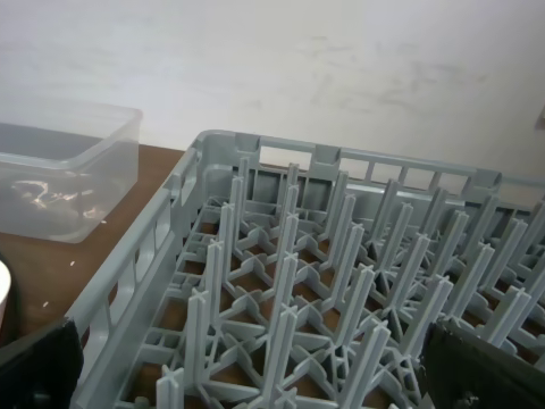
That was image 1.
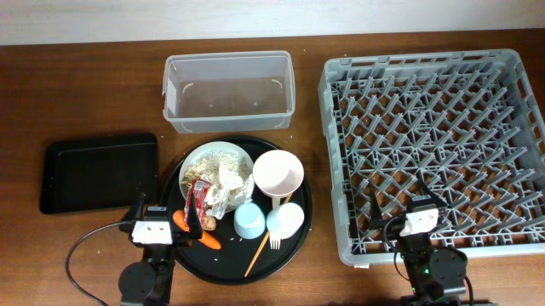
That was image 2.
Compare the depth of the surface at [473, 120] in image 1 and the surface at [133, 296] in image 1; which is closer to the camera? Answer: the surface at [133, 296] in image 1
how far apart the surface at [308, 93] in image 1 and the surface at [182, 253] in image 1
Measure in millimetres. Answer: 345 mm
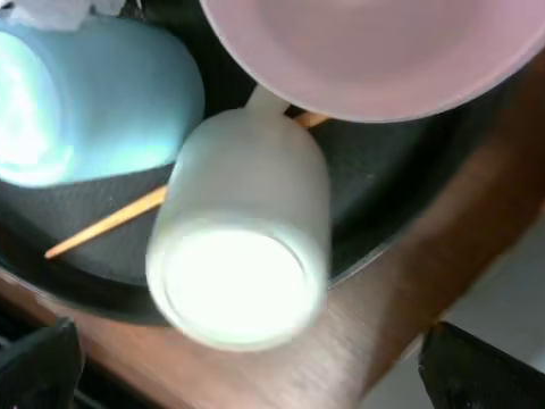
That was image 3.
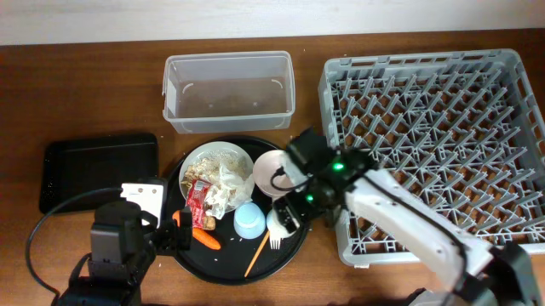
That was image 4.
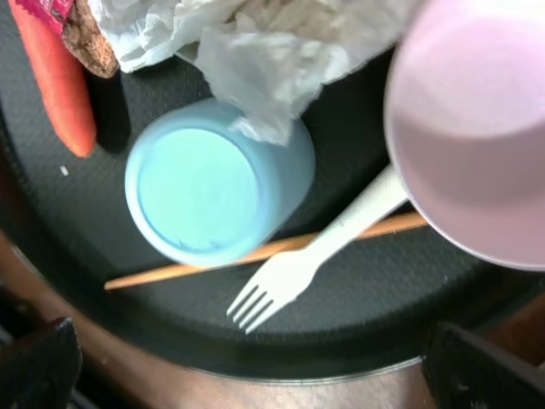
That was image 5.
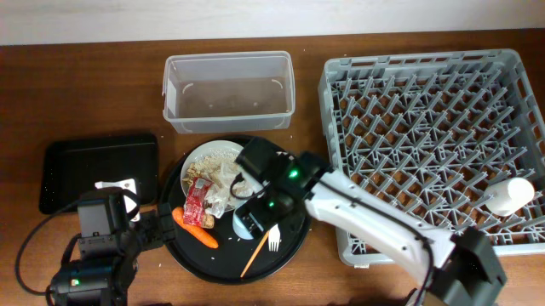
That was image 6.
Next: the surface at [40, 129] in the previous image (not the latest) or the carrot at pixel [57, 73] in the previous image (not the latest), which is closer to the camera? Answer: the carrot at pixel [57, 73] in the previous image (not the latest)
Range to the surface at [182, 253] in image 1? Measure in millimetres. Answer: 364 mm
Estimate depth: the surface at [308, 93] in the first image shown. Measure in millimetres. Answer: 584 mm
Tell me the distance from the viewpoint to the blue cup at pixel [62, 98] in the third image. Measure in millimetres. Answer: 112 mm
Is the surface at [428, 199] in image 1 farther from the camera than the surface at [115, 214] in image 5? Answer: yep
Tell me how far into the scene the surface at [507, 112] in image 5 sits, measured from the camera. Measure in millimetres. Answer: 181 mm
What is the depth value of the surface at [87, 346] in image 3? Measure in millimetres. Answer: 257 mm
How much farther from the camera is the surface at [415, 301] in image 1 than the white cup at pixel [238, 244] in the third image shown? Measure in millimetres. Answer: 252 mm
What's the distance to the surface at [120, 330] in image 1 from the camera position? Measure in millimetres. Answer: 222 mm
